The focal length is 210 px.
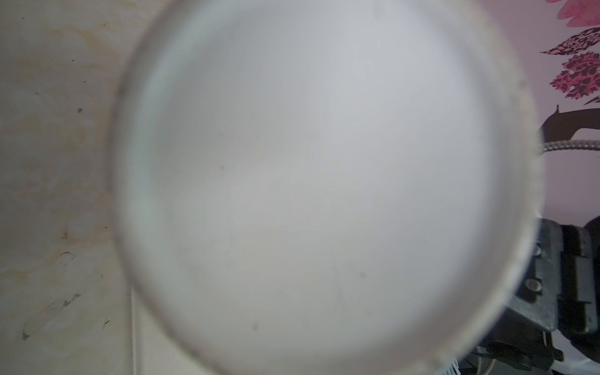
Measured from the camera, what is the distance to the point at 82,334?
0.22 meters

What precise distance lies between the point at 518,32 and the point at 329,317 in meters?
0.79

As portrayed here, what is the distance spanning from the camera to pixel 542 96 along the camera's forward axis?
1.651ft

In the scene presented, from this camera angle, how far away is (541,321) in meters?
0.13

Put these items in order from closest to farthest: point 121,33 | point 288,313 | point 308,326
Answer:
point 308,326, point 288,313, point 121,33

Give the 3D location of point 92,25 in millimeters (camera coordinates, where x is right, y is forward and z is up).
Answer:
(-315, 311, 213)

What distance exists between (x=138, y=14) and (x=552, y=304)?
1.907 ft

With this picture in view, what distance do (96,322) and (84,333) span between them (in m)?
0.01

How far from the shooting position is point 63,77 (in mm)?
276

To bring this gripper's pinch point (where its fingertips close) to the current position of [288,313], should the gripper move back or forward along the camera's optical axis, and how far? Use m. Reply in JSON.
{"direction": "forward", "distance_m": 0.029}

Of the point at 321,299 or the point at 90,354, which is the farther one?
the point at 90,354

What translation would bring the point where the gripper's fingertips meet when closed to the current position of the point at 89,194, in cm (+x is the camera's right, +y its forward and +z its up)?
(-25.7, 15.8, 3.3)

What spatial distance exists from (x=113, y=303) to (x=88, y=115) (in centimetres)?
22.4

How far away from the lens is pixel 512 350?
30.4cm

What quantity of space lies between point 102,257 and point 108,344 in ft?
0.28

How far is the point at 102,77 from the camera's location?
0.30 meters

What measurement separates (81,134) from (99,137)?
0.056 feet

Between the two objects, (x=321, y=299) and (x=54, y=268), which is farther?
(x=54, y=268)

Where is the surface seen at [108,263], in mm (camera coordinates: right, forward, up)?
(-224, 240, -92)

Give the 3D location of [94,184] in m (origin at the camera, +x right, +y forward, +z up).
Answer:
(-0.257, 0.257, -0.007)

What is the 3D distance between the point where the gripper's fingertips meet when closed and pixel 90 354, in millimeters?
274

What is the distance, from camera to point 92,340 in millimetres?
218

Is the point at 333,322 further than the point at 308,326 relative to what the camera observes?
Yes

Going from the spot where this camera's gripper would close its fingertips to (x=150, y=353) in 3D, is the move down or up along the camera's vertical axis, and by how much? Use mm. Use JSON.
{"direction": "down", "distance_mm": 129}

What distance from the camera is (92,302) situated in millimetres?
226

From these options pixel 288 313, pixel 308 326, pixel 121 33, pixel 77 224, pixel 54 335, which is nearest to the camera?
pixel 308 326

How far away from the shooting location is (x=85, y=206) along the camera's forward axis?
24.7 centimetres
